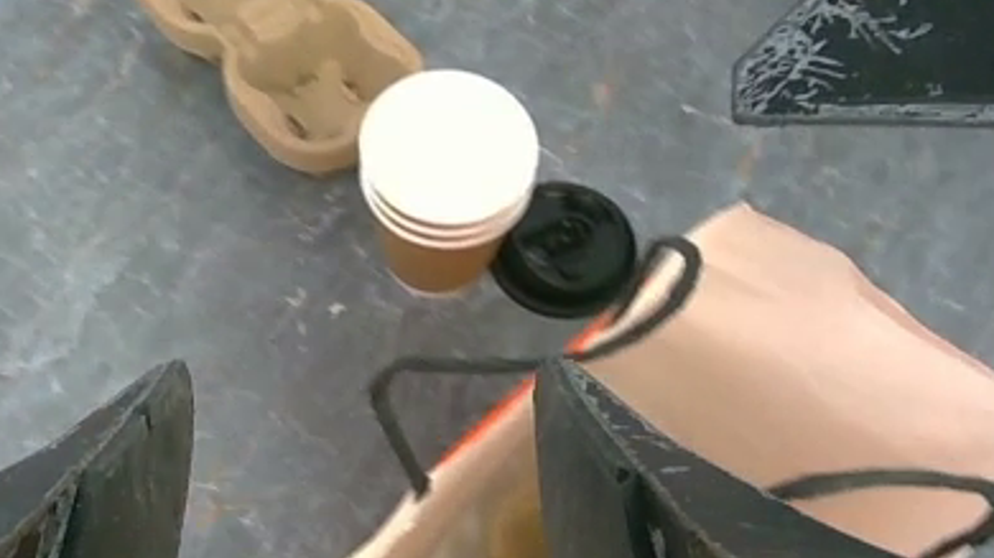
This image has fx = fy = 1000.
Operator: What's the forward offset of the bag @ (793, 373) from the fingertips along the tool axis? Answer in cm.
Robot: ~8.9 centimeters
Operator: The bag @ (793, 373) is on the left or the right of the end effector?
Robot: right
